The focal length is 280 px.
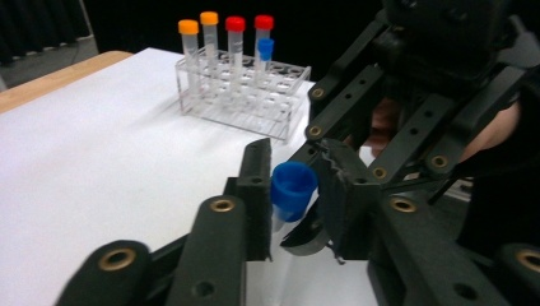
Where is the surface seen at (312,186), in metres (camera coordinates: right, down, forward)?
(0.016, 0.013, 0.103)

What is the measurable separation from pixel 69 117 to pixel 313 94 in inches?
13.93

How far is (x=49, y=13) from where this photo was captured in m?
1.91

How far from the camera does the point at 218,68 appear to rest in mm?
366

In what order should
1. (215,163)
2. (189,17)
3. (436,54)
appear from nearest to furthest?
(436,54), (215,163), (189,17)

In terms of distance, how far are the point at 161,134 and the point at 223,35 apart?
0.80 meters

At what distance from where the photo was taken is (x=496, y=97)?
109 millimetres

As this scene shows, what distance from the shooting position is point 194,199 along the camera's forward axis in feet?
0.88

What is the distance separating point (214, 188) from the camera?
28.2 cm

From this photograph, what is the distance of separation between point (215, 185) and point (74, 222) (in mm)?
126

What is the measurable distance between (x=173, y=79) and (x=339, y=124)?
0.40 metres

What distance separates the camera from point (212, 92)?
1.242 ft

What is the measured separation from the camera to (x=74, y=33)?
83.22 inches

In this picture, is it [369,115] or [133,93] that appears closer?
[369,115]

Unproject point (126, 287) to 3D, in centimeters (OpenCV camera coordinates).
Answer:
(-2.6, 2.4, 4.9)

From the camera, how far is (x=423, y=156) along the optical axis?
0.370 ft

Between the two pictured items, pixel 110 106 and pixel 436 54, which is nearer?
pixel 436 54
